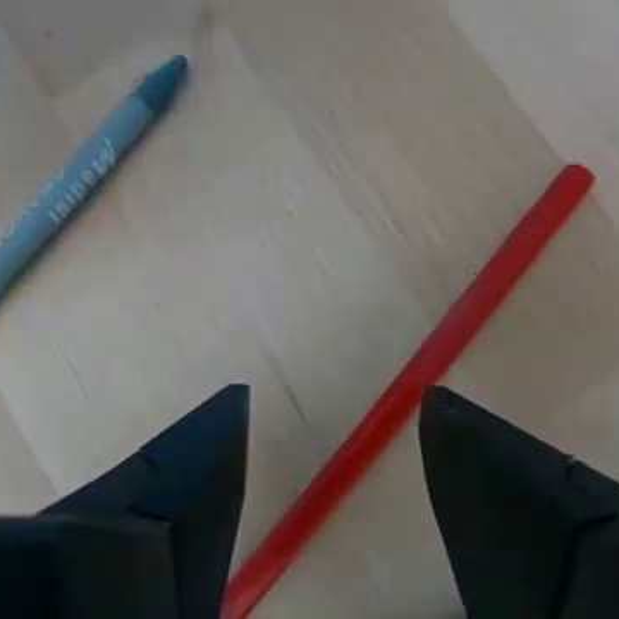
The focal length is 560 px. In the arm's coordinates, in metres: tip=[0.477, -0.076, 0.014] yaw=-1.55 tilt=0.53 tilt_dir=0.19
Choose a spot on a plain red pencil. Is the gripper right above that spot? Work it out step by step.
Plain red pencil: pixel (423, 372)
Where the gripper would land: (341, 411)
Error right in the image ≈ 0.019 m
Error up in the image ≈ 0.009 m
Image right, in the arm's axes = (cos(yaw), sin(yaw)) = (cos(-1.55), sin(-1.55)) = (0.021, -1.000)
Image up, in the arm's axes = (-sin(yaw), cos(yaw)) = (1.000, 0.021)
Move = error right * image right + error up * image up = 0.019 * (0.021, -1.000) + 0.009 * (1.000, 0.021) = (0.009, -0.019) m
New position = tip + move = (0.477, -0.076) + (0.009, -0.019) = (0.486, -0.095) m
Length of the move = sqrt(0.009^2 + (-0.019)^2) = 0.021 m
Lined up (within 0.02 m)? 0.021 >= 0.02, so no
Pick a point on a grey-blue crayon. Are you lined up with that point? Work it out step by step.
Grey-blue crayon: pixel (52, 203)
Where the gripper would land: (341, 411)
Error right in the image ≈ -0.068 m
Error up in the image ≈ 0.050 m
Image right, in the arm's axes = (cos(yaw), sin(yaw)) = (cos(-1.55), sin(-1.55)) = (0.021, -1.000)
Image up, in the arm's axes = (-sin(yaw), cos(yaw)) = (1.000, 0.021)
Move = error right * image right + error up * image up = -0.068 * (0.021, -1.000) + 0.050 * (1.000, 0.021) = (0.049, 0.069) m
New position = tip + move = (0.477, -0.076) + (0.049, 0.069) = (0.526, -0.007) m
Length of the move = sqrt(0.049^2 + 0.069^2) = 0.085 m
Lined up (within 0.02 m)? 0.085 >= 0.02, so no
